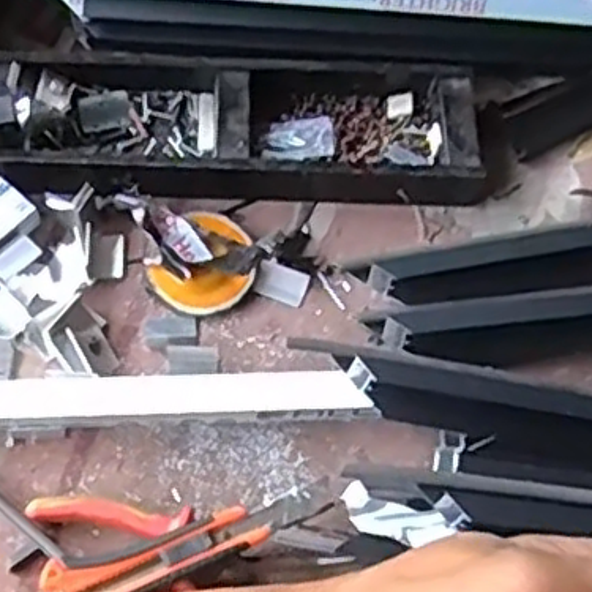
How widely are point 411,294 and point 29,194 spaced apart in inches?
11.27

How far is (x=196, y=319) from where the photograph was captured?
666 millimetres

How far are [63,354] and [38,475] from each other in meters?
0.084

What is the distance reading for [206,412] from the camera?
0.629 m

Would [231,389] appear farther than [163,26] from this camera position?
No

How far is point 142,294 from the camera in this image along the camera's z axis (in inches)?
26.40

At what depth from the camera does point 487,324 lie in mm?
666

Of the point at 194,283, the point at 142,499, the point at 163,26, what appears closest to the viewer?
the point at 142,499

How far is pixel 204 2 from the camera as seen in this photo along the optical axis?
2.360 feet

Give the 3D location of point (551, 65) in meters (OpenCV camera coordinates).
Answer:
(0.205, -0.185, 0.767)

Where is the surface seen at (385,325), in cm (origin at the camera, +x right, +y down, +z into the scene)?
(6.2, 2.1, 65.7)

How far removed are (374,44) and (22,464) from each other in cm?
41.2

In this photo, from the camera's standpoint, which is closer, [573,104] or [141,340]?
[141,340]

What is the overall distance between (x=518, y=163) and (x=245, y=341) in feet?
0.855

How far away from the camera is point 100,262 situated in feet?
2.196

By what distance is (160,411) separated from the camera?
62.6 centimetres

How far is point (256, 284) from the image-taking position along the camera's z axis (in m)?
0.677

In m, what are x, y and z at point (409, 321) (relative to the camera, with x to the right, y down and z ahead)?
(0.079, 0.018, 0.659)

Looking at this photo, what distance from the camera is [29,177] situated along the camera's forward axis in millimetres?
675

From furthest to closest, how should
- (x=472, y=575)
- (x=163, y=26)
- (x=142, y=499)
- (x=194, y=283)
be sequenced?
(x=163, y=26)
(x=194, y=283)
(x=142, y=499)
(x=472, y=575)

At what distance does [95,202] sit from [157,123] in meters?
0.087

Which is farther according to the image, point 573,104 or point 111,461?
point 573,104

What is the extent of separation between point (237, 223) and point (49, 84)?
0.586 ft
